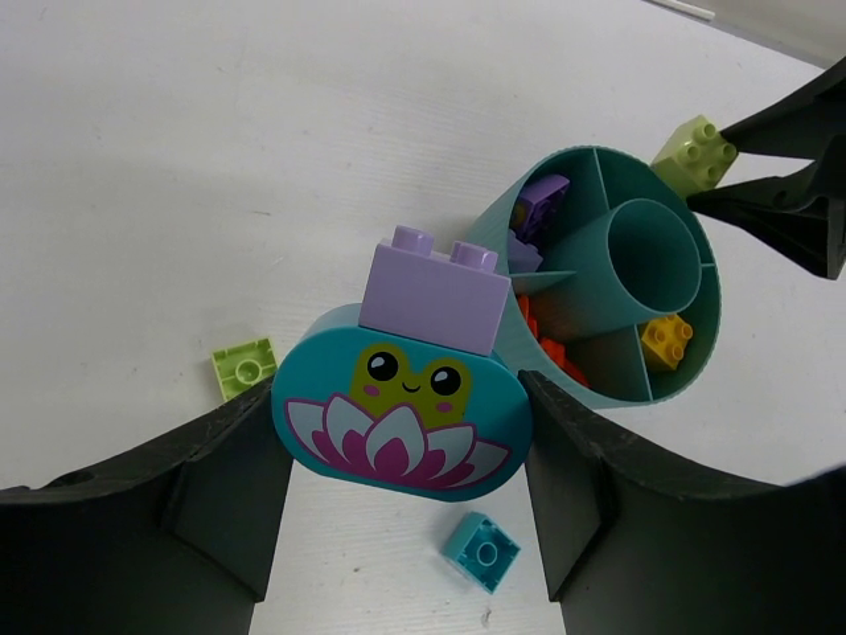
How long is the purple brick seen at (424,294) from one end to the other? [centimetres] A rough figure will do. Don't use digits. three centimetres
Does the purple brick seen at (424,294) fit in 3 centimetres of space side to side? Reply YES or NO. YES
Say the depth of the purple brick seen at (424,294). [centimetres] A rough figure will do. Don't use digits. twelve centimetres
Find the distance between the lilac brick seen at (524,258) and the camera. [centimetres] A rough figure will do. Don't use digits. twenty-nine centimetres
